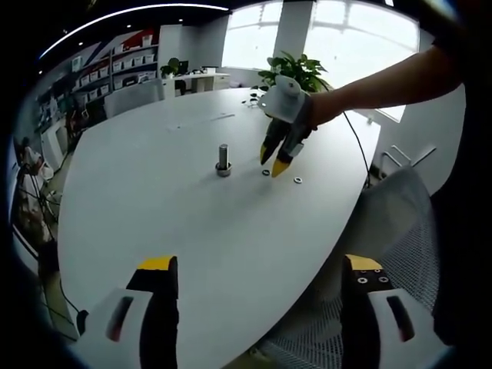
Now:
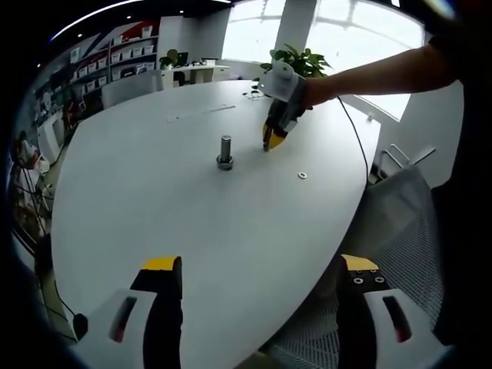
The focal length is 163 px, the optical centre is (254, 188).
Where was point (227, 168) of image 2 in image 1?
[226, 175]
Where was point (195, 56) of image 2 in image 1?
[196, 64]
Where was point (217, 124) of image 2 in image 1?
[217, 133]
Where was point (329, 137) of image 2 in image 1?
[327, 142]
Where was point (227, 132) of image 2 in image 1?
[225, 141]
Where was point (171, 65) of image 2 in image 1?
[172, 74]
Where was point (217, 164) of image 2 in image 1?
[216, 172]
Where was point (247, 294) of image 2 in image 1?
[242, 293]
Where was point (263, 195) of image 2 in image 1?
[259, 200]
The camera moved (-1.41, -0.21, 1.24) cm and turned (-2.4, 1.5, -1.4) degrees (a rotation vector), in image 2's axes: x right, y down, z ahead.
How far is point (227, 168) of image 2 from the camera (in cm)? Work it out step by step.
Match in image 1: (226, 175)
Lens distortion: small
Without the rotation = (226, 175) rotated by (2.4, -1.5, 1.4) degrees = (222, 167)
Disparity in x = 222 - 227 = -5 px, too small to triangulate
Depth by eye ~ 32.2 cm
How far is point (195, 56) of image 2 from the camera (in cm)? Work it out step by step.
Match in image 1: (196, 64)
Lens distortion: too large to triangulate
Depth by eye ~ 313.6 cm
